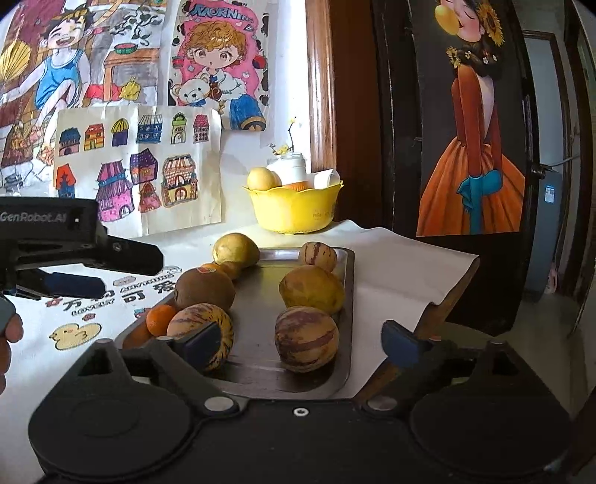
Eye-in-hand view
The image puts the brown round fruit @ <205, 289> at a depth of 256 mm.
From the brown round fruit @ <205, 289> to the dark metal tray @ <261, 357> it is 89 mm.
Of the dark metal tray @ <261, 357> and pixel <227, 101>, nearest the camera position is the dark metal tray @ <261, 357>.
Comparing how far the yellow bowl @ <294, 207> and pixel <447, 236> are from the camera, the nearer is the yellow bowl @ <294, 207>.
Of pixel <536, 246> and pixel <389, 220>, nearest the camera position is pixel <389, 220>.
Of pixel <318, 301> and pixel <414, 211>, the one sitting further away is pixel <414, 211>.
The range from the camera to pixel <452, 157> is 790 mm.
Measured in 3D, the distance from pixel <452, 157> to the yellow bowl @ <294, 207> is 629 mm.
